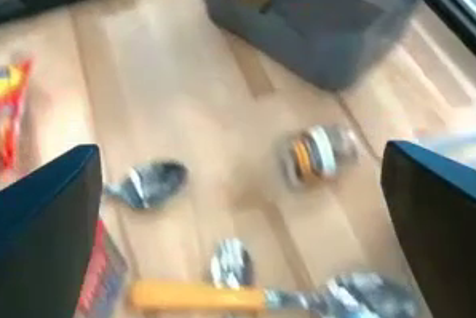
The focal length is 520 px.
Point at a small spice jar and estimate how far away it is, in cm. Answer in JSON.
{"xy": [320, 152], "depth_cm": 39.0}
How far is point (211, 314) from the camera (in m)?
0.361
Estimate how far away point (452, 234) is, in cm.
8.3
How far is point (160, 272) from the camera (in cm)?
38.3
